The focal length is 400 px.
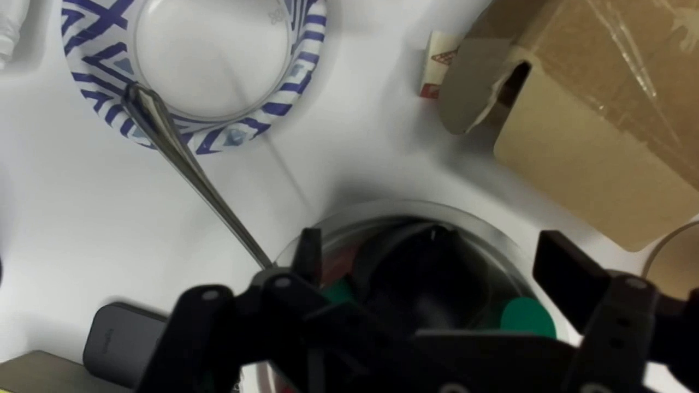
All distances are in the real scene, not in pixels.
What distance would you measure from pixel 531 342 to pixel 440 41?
0.577 ft

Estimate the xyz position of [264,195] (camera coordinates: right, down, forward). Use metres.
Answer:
(-0.056, -0.002, 0.256)

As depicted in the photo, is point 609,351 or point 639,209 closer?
point 609,351

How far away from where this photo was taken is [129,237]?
0.856ft

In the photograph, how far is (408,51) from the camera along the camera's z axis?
9.89 inches

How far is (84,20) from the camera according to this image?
9.08 inches

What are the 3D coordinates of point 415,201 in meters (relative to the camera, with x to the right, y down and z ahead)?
(0.030, 0.001, 0.190)

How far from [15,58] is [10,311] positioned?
168 mm

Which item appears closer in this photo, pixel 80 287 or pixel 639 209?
pixel 639 209

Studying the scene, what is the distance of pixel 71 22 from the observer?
0.226 metres

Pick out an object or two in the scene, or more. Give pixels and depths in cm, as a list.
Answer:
- patterned plate [235, 136]: 21.9 cm
- metal handle [195, 175]: 17.8 cm

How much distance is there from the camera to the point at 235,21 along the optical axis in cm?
25.6

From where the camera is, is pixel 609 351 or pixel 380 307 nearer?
pixel 609 351

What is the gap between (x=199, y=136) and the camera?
220 mm

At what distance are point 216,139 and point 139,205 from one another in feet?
0.279

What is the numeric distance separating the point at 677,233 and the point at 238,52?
0.290 m

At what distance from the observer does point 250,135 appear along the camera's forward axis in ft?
0.720

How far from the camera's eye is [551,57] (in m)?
0.168
